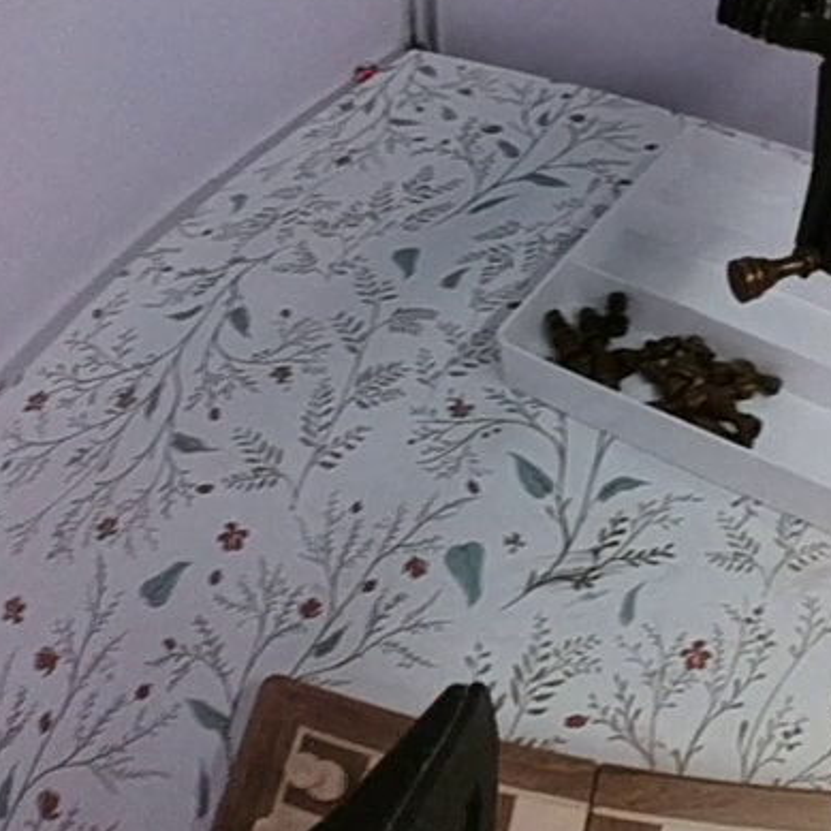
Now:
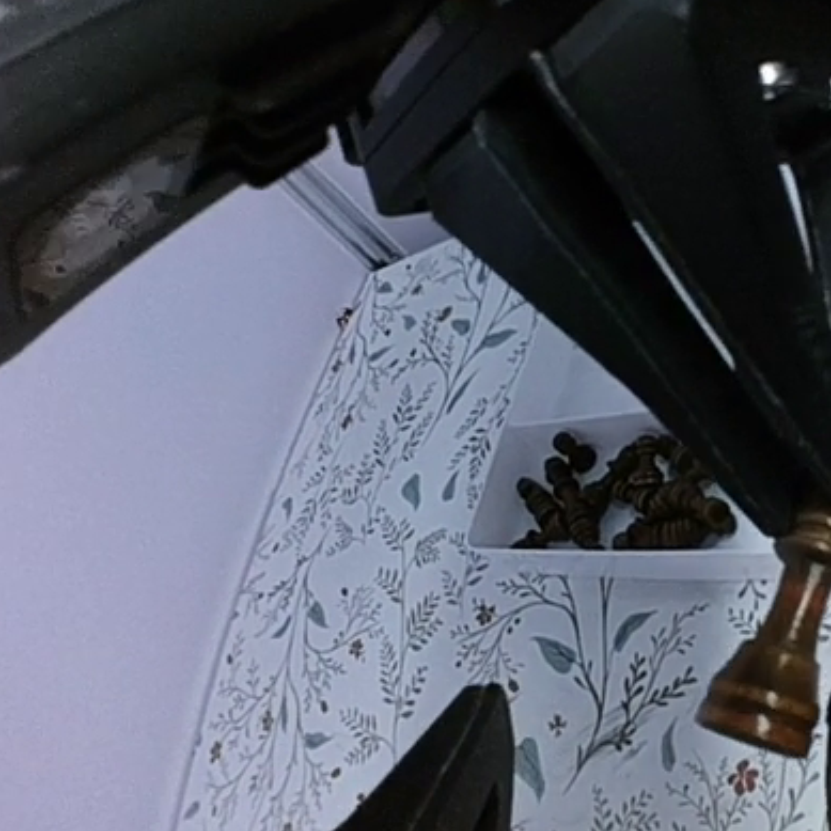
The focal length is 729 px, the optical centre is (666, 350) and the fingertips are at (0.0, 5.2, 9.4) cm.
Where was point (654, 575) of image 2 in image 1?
[659, 451]
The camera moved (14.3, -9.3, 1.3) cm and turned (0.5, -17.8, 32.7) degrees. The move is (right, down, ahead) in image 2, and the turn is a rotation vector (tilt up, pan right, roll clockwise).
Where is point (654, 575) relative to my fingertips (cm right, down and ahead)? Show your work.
Match in image 1: (659, 451)
Lens distortion: small
Without the rotation = (659, 451) rotated by (-0.5, 17.8, -32.7) degrees = (942, 384)
Parallax in x = 942 − 654 = 288 px
Pixels from centre = 942 − 666 = 276 px
Depth = (focal length × move right − pixels from centre × move ahead) ÷ parallax = (729 × 14.3 − 276 × 1.3) ÷ 288 = (10424.7 − 358.8) ÷ 288 = 10065.9 ÷ 288 = 35.0 cm
Right of the camera ≈ -0.6 cm
Down from the camera ≈ 11.2 cm
Offset = (right, down, depth) − fingertips = (-0.6, 11.2, 35.0) − (0.0, 5.2, 9.4) = (-0.6, 6.0, 25.6) cm
Between the fingers? no
